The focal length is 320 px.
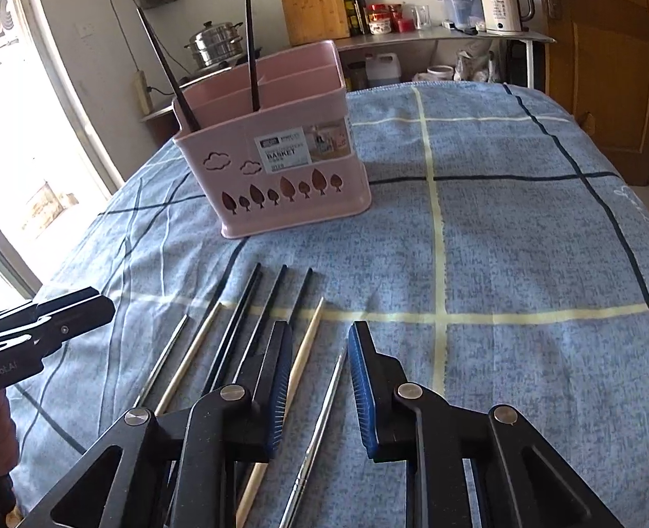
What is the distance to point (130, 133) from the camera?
3.939 ft

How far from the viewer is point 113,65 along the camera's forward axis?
1.000 metres

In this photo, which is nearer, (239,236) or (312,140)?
(312,140)

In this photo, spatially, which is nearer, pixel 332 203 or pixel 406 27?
pixel 332 203

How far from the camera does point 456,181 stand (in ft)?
0.871

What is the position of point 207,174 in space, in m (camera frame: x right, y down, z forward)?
(-0.098, -0.075, 0.247)

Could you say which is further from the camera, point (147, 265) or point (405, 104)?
point (405, 104)

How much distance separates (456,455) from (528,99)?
0.508 metres

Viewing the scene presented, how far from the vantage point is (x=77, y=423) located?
6.81 inches

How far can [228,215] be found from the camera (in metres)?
0.279

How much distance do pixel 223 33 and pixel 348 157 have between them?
52.64 inches

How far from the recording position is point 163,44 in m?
1.241

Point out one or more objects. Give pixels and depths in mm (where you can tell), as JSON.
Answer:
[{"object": "cloth-covered table", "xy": [524, 242], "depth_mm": 195}, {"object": "pink utensil basket", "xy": [278, 164], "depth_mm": 240}, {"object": "wooden door", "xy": [601, 25]}, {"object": "kettle", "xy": [504, 4]}]

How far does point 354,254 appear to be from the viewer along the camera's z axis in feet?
0.769

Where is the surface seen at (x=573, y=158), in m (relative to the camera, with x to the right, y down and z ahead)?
(0.264, -0.107, 0.244)

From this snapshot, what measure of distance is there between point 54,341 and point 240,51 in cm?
147.2

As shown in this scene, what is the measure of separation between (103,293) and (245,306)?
19.1 cm

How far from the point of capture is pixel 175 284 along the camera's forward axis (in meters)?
0.261
